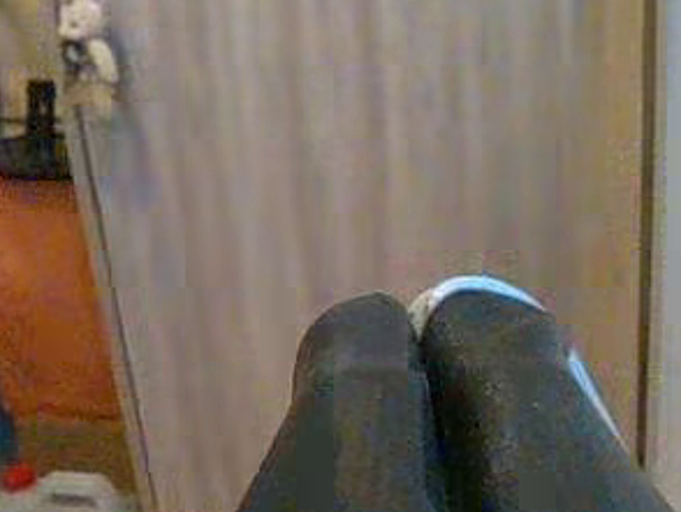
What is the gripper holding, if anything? Nothing that can be seen
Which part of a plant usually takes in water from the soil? The roots
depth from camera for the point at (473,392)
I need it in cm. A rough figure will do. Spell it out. seven centimetres
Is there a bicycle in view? No, there isn't
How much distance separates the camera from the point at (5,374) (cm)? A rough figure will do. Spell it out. one hundred six centimetres
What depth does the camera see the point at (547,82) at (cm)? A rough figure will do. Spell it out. seventy-two centimetres
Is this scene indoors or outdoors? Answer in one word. Indoors
